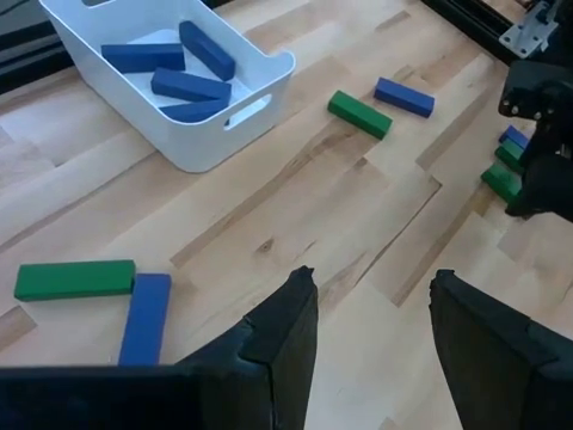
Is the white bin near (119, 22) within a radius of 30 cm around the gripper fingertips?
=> no
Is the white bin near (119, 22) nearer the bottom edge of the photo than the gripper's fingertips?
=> no
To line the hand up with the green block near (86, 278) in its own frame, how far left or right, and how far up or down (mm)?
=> 201 mm left and 85 mm down
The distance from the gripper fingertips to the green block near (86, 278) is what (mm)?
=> 270 mm
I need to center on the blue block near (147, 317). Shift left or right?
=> left
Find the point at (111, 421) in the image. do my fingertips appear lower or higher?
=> higher
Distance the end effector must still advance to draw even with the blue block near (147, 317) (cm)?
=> 14.7 cm
